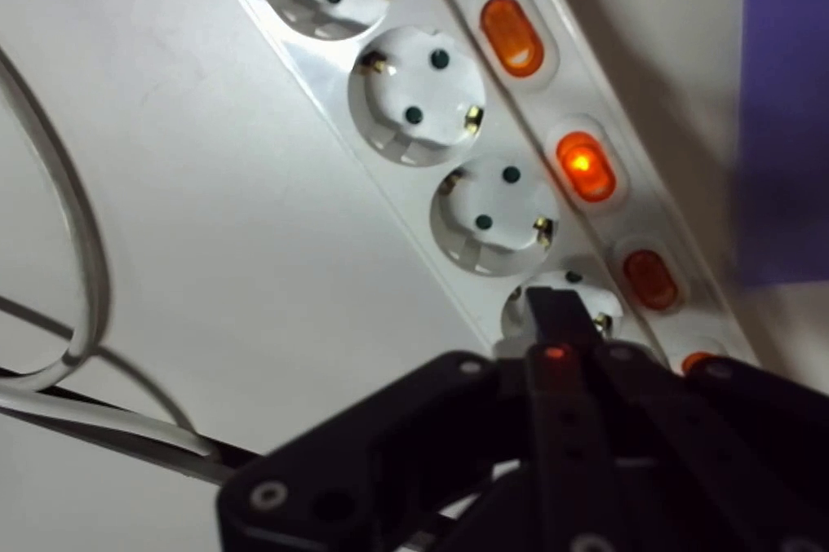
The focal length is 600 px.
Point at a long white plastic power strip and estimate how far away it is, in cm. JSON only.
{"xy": [445, 122], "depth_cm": 18.5}
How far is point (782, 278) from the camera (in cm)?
21.9
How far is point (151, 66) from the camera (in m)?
0.217
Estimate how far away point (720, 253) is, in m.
0.218
